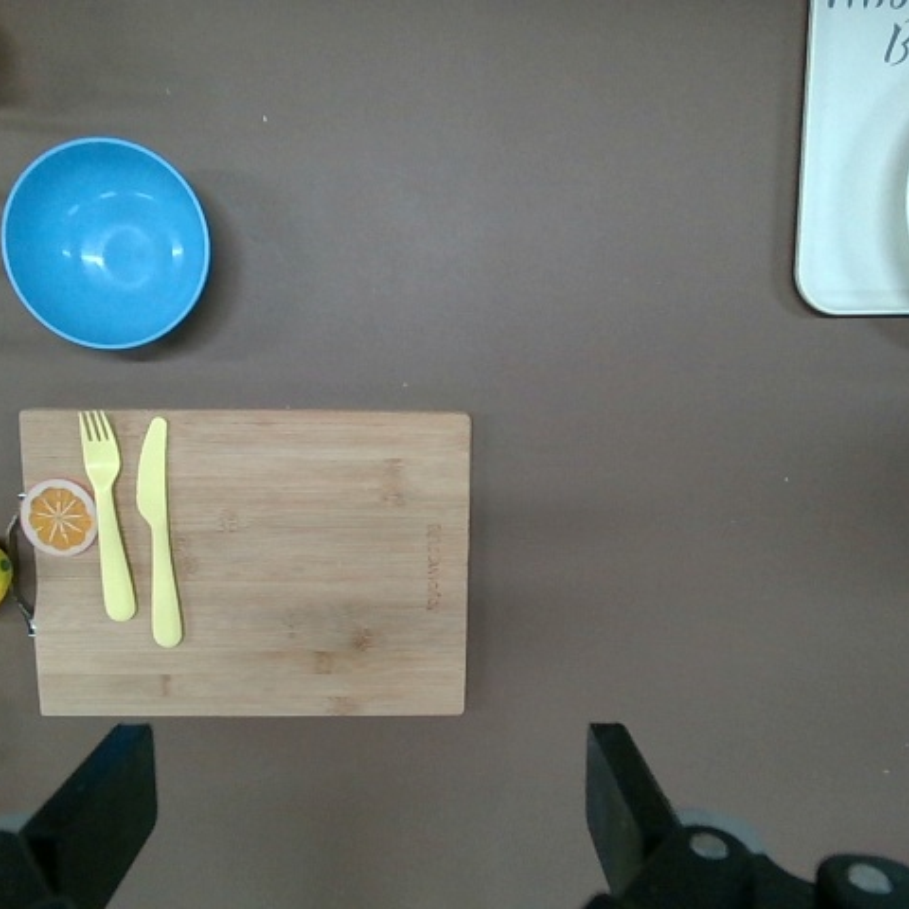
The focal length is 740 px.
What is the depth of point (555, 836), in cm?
61.1
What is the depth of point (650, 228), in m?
0.544
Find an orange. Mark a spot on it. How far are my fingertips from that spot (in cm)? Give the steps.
Where the fingertips would meet: pixel (372, 740), depth ~ 16.4 cm
Orange: pixel (57, 510), depth ~ 54.0 cm
Ahead = object depth - fingertip depth = 54.0 - 16.4 = 37.6 cm
Right of the fingertips ~ -25.7 cm
Down from the fingertips ~ -2.7 cm
Straight-line distance = sqrt(ahead**2 + right**2 + down**2) = sqrt(37.6**2 + (-25.7)**2 + (-2.7)**2) = 45.6 cm
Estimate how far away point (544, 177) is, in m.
0.535
